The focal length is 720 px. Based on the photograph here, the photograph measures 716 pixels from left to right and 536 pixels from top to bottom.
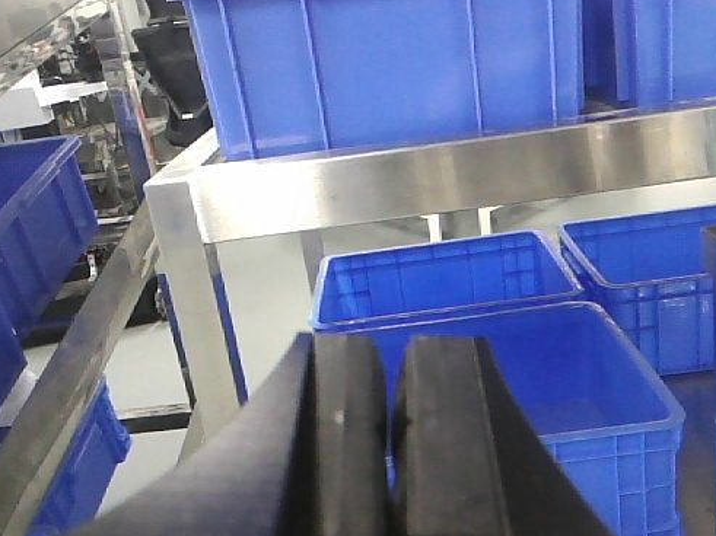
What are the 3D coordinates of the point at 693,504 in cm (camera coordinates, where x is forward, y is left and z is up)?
(90.0, -40.9, -28.8)

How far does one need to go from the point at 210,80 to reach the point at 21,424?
17.68 inches

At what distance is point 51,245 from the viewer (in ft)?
3.665

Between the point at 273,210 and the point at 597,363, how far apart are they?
637mm

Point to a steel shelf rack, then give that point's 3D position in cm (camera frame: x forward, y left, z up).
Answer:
[500,169], at (58.2, -11.7, 8.0)

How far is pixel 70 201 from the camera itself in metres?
1.190

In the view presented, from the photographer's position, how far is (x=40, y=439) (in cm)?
83.8

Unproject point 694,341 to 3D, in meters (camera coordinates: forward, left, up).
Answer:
(1.113, -0.516, -0.112)

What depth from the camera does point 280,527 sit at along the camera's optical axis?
0.068 m

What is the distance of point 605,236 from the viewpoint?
134.7 centimetres

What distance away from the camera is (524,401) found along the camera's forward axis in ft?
3.572

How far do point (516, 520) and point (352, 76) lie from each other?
0.575 m

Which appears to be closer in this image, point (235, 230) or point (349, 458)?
point (349, 458)

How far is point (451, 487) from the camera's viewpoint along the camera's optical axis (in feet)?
0.266

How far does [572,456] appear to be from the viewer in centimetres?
77.7

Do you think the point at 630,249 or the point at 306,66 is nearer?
the point at 306,66

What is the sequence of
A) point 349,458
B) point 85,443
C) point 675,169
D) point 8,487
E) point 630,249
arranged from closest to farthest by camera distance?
point 349,458, point 675,169, point 8,487, point 85,443, point 630,249
